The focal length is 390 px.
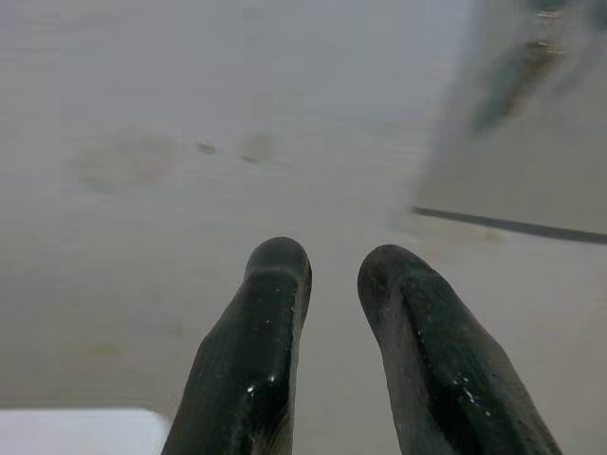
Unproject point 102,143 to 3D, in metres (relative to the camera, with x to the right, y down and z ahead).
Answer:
(-0.158, -0.062, 0.291)

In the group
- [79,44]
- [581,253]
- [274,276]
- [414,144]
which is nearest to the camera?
[274,276]

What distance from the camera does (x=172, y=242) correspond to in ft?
1.086

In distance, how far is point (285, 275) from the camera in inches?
3.06

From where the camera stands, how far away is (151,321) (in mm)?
362

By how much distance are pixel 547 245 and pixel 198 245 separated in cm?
32.7

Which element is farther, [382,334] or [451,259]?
[451,259]

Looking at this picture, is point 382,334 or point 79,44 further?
point 79,44

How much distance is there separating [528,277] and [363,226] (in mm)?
185

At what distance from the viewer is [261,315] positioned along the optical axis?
65mm

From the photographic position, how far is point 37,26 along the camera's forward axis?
253 millimetres

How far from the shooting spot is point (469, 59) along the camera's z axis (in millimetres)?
289

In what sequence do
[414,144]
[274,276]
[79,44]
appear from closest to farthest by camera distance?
[274,276] < [79,44] < [414,144]

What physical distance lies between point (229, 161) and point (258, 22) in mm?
102

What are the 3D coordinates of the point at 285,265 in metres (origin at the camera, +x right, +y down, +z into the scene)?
(-0.005, 0.009, 0.082)

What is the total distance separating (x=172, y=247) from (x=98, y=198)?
70 mm

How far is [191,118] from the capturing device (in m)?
0.289

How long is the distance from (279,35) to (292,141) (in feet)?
0.249

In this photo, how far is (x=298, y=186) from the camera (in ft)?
1.050

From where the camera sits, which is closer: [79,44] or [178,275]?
[79,44]

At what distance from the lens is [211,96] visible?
283mm

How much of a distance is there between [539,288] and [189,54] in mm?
389

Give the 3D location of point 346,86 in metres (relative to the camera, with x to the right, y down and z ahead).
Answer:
(0.027, -0.105, 0.291)
